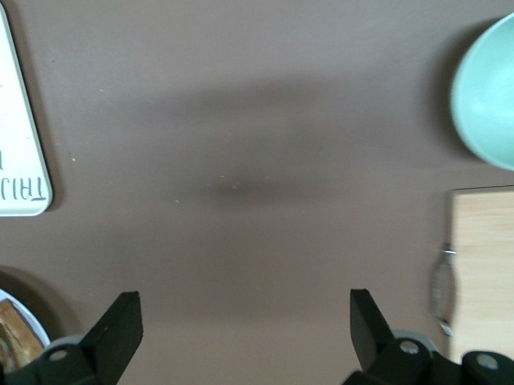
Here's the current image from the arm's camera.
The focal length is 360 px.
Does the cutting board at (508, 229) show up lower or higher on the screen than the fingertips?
higher
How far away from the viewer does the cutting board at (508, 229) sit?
0.352 m
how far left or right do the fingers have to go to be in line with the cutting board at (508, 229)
0.250 m to the right
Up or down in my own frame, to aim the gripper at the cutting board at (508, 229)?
down
